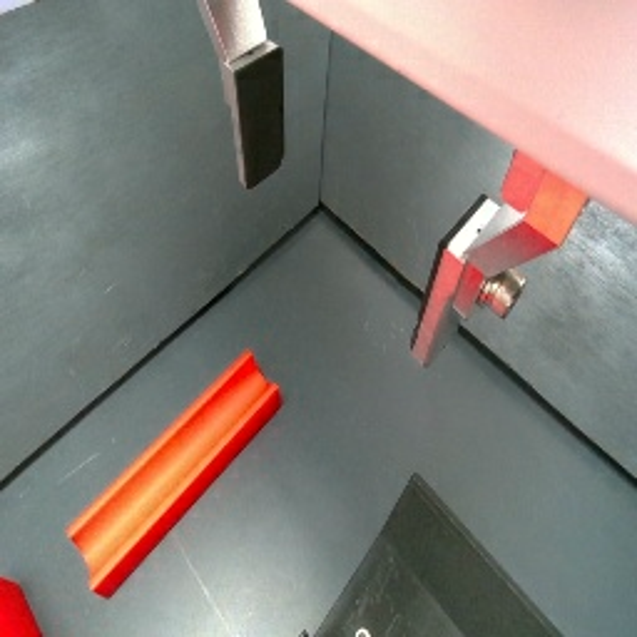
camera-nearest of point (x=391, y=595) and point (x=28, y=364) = point (x=391, y=595)
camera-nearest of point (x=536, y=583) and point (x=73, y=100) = point (x=536, y=583)
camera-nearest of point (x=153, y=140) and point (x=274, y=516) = point (x=274, y=516)
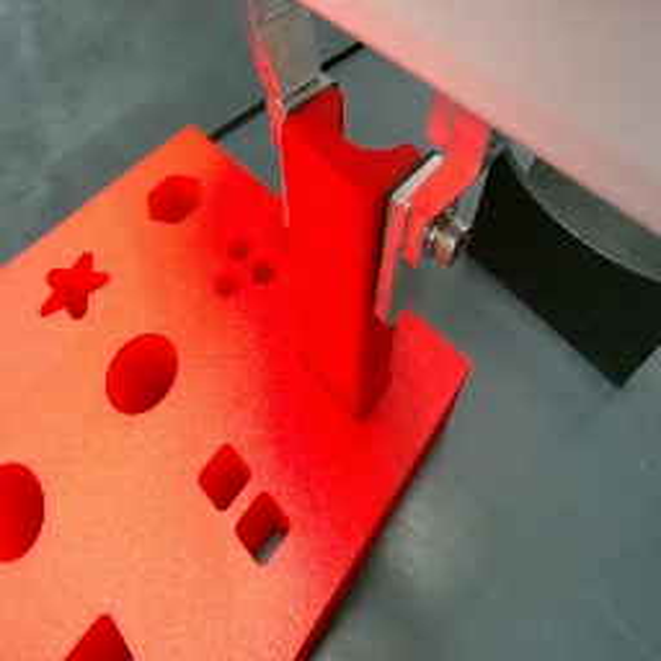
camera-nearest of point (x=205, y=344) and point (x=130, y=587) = point (x=130, y=587)
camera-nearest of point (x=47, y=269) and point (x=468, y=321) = point (x=47, y=269)
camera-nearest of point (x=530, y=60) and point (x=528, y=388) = point (x=530, y=60)
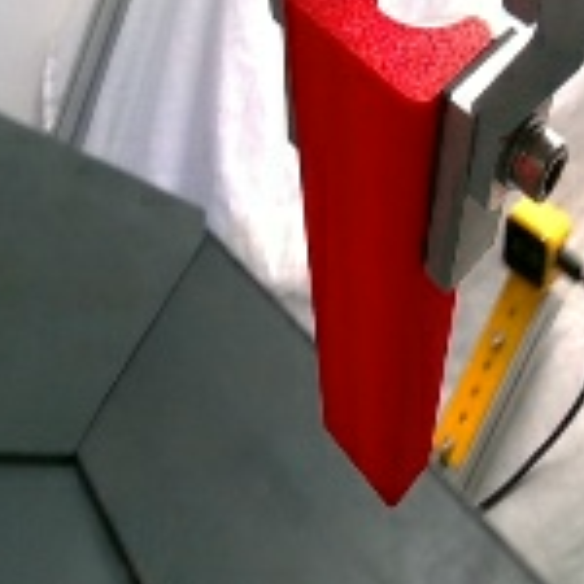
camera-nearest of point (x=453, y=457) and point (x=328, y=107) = point (x=328, y=107)
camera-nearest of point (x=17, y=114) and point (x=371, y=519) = point (x=371, y=519)
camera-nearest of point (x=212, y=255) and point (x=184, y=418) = point (x=184, y=418)
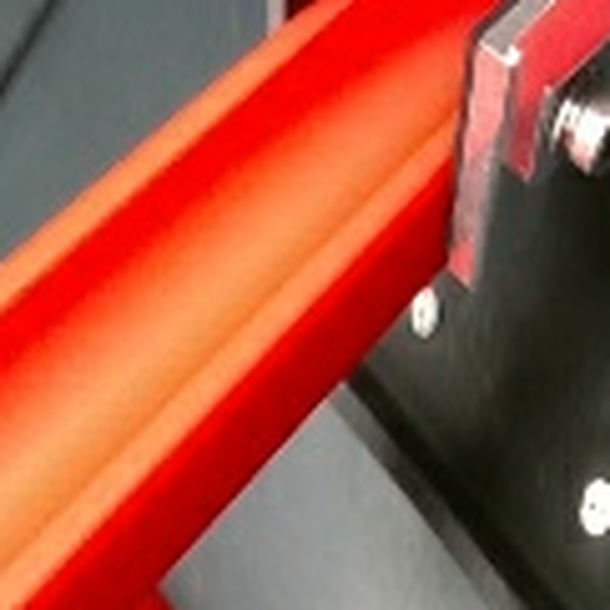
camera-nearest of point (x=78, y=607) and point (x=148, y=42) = point (x=78, y=607)
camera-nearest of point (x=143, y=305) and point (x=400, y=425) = point (x=143, y=305)
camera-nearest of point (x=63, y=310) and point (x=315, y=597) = point (x=63, y=310)
